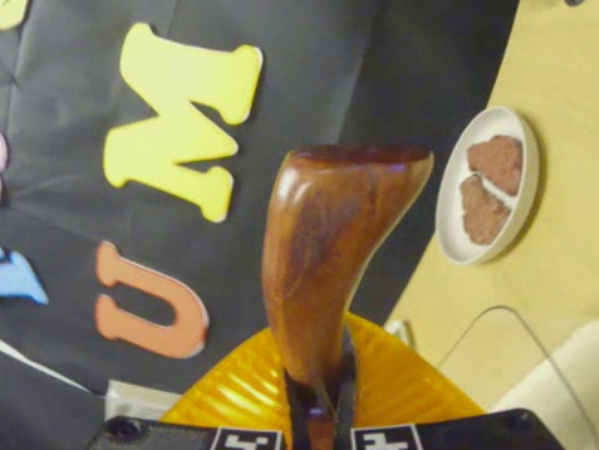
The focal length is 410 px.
Between the point at (222, 297) and the point at (523, 84), the nearer to the camera turns out to be the point at (523, 84).
The camera's distance to the point at (230, 301) comes out to 82.1cm.
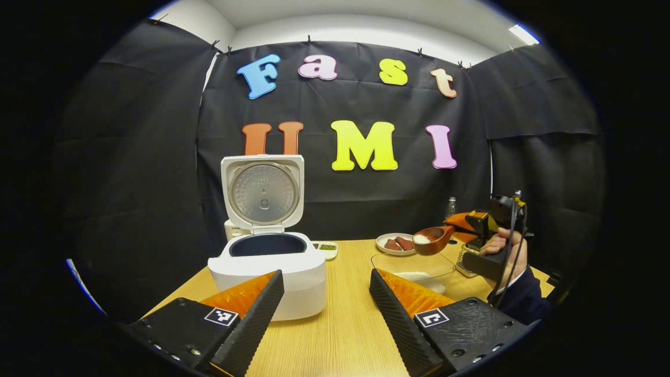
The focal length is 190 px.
Between the point at (412, 170) and the point at (227, 162), the nearer to the camera turns out to be the point at (227, 162).
The camera's distance to the point at (233, 119) comes out to 79.0cm.
